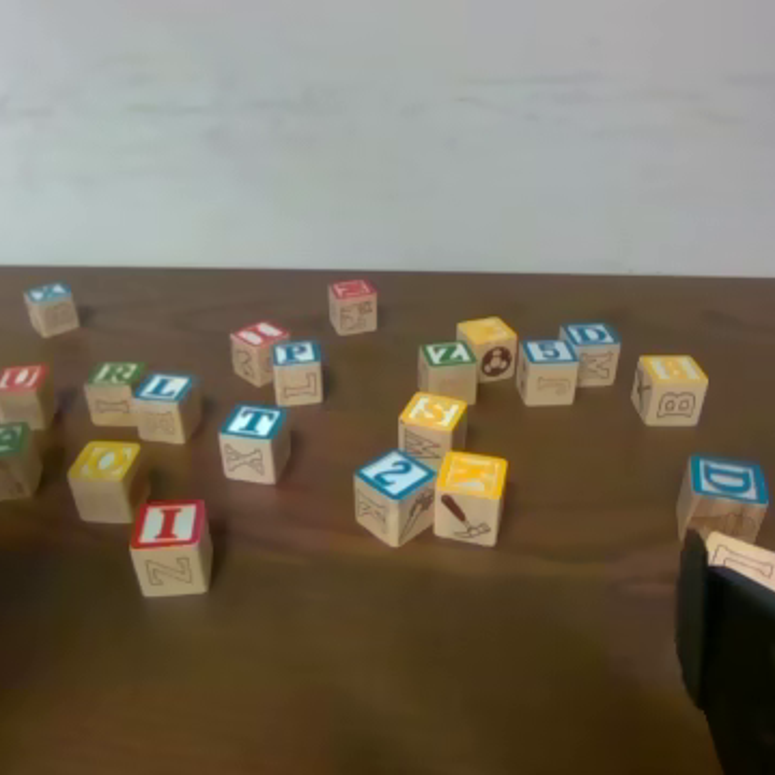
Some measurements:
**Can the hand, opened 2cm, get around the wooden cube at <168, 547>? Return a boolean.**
false

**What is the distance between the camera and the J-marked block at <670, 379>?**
roughly 0.400m

